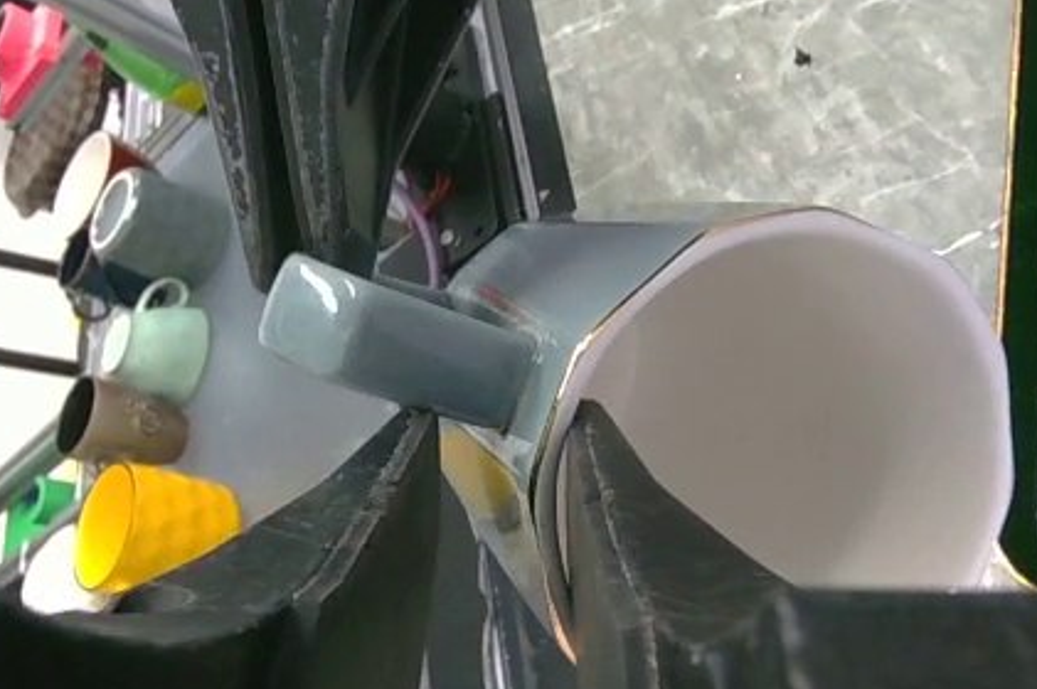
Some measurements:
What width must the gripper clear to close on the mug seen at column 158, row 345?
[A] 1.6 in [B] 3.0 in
[B] 3.0 in
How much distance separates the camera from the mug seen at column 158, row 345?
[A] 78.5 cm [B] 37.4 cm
[A] 78.5 cm
